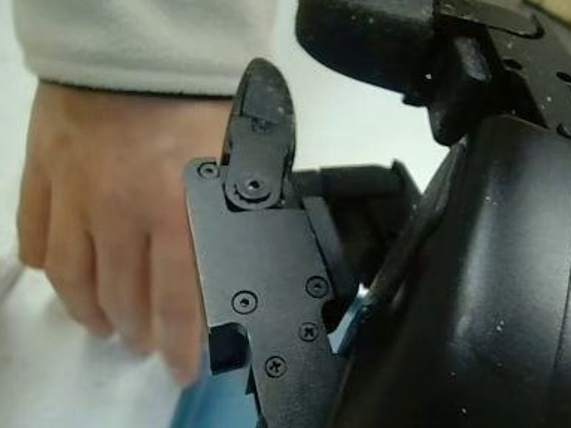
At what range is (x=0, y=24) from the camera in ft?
0.974

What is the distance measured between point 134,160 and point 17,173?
116mm

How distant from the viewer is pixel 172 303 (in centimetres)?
17.2

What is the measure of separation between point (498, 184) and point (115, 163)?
13.8 centimetres

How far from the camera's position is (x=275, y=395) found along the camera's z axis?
68 mm

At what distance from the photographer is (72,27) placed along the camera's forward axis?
15.9 cm

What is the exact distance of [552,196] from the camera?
0.064 metres

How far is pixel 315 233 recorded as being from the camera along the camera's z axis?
84 mm

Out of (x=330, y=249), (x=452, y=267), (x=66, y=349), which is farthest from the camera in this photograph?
(x=66, y=349)

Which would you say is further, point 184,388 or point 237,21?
point 184,388

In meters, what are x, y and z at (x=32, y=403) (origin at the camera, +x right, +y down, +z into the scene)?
(-0.103, 0.078, 0.197)

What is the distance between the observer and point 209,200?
8.5 centimetres

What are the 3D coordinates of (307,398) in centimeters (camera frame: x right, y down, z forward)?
(0.3, 2.8, 6.8)

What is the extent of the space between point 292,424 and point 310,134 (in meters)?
0.287

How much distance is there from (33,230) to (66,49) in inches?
2.79

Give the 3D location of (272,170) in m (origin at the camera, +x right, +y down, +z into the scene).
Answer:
(-0.002, -0.009, 0.090)

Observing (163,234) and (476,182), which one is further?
(163,234)

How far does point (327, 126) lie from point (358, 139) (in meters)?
0.027

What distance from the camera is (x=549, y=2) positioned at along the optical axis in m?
2.140

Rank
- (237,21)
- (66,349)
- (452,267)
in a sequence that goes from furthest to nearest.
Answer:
1. (66,349)
2. (237,21)
3. (452,267)

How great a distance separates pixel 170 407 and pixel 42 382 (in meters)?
0.053

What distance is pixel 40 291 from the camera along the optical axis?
0.221m

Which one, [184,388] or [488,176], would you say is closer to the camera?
[488,176]
